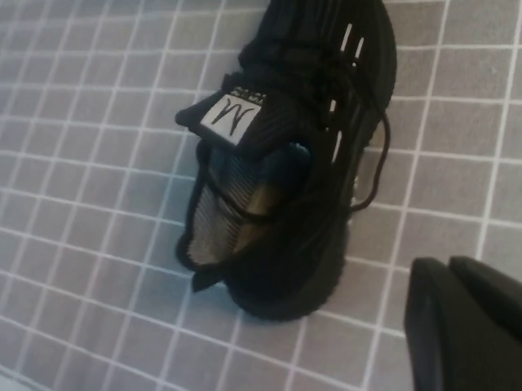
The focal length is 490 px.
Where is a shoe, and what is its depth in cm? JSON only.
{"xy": [287, 128], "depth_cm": 28.8}
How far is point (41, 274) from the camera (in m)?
0.445
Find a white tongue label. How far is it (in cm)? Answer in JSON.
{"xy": [232, 114], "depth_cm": 29.1}
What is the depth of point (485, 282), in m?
0.096
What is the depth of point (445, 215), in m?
0.314
